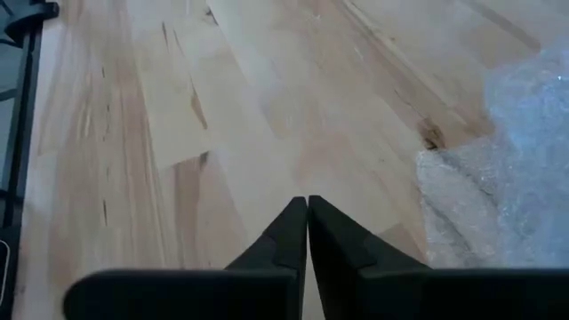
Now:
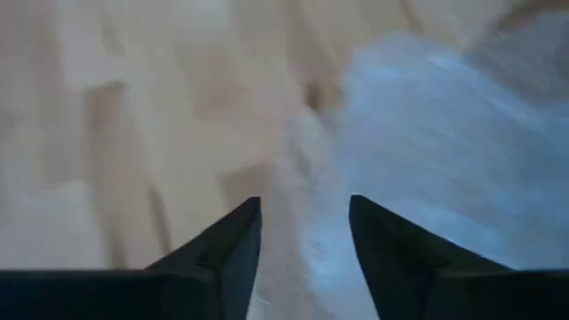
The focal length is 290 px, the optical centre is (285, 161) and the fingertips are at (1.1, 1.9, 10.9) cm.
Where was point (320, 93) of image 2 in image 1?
[437, 132]
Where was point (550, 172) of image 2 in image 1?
out of view
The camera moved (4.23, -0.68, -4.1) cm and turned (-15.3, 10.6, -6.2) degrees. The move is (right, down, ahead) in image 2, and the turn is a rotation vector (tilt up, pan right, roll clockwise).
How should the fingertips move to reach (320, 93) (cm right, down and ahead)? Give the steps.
Match in image 1: (437, 132)
Lens distortion: small
Corrected for the turn = (437, 132) rotated by (15.3, -10.6, 6.2) degrees = (386, 69)
Shift in x = 386 - 320 = 66 px
Pixels from centre = 386 - 285 = 101 px
Depth = (focal length * move right - pixels from centre * move ahead) / shift = (290 * 4.23 - 101 * (-4.1)) / 66 = (1226.7 - (-414.1)) / 66 = 1640.8 / 66 = 24.9 cm
Right of the camera = (x - centre x) * depth / focal length = (320 - 285) * 24.9 / 290 = 3.0 cm
Down from the camera = (y - centre y) * depth / focal length = (93 - 161) * 24.9 / 290 = -5.8 cm
From the fingertips = (right, down, depth) - fingertips = (3.0, -5.8, 24.9) - (1.1, 1.9, 10.9) = (1.9, -7.7, 14.0) cm
Between the fingers? no
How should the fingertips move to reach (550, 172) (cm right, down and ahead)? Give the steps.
Match in image 1: out of view, so can't triangulate
Estimated depth ≈ 23.6 cm
Right of the camera ≈ 21.9 cm
Down from the camera ≈ 0.9 cm
From the fingertips = (right, down, depth) - fingertips = (21.9, 0.9, 23.6) - (1.1, 1.9, 10.9) = (20.8, -1.0, 12.7) cm
Between the fingers? no
